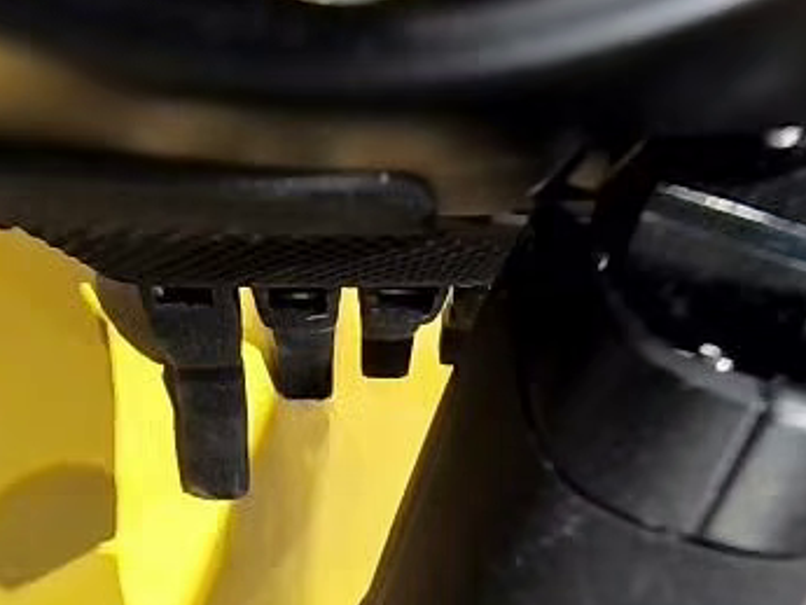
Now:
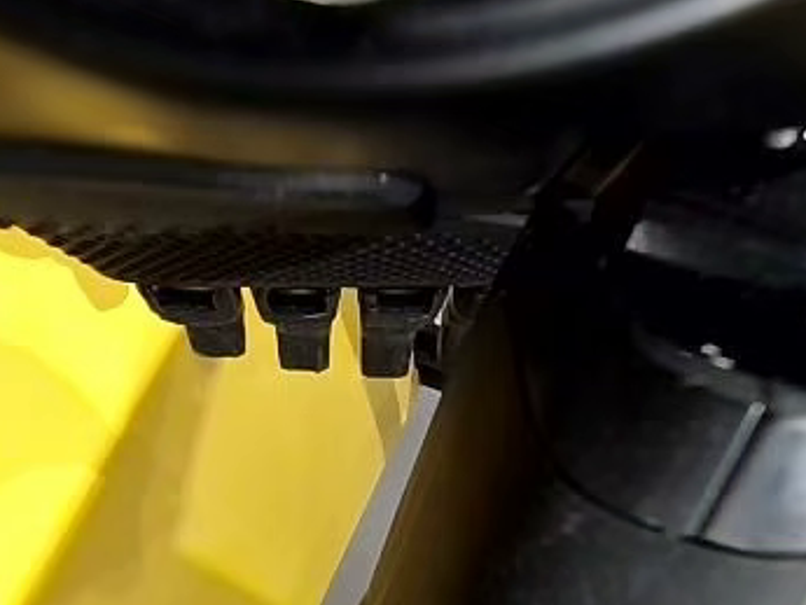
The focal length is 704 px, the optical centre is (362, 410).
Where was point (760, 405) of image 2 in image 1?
on the gripper
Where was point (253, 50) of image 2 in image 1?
on the gripper
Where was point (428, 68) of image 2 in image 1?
on the gripper
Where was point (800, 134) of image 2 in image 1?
on the gripper
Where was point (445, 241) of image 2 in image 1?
on the gripper
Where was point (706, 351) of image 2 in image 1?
on the gripper
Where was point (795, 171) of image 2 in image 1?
on the gripper
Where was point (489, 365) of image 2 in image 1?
on the gripper
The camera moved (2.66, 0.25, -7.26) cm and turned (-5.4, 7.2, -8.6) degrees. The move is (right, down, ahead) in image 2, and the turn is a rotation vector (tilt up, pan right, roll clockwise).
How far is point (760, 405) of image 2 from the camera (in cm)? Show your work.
In image 1: it moves with the camera, so can't triangulate
Estimated depth ≈ 5.3 cm
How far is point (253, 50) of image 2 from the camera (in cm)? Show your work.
In image 1: it moves with the camera, so can't triangulate
Estimated depth ≈ 4.7 cm
